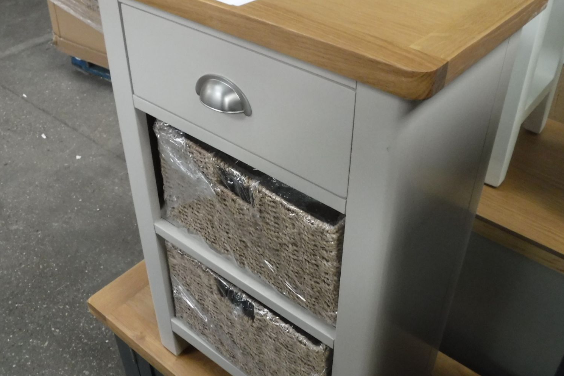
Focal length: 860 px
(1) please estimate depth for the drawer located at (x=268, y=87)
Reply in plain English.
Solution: From where the picture was taken, the drawer located at (x=268, y=87) is about 3.6 feet away.
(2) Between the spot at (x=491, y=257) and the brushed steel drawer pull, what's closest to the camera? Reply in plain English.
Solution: In this photo, of the spot at (x=491, y=257) and the brushed steel drawer pull, the one closer to the camera is the brushed steel drawer pull.
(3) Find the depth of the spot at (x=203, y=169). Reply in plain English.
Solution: In camera coordinates, the spot at (x=203, y=169) has a depth of 4.3 feet.
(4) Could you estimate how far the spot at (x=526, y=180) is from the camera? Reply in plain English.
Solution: Along the camera's viewing axis, the spot at (x=526, y=180) is 5.2 feet out.
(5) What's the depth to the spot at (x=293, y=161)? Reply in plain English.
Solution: The z-distance from the camera to the spot at (x=293, y=161) is 3.7 feet.
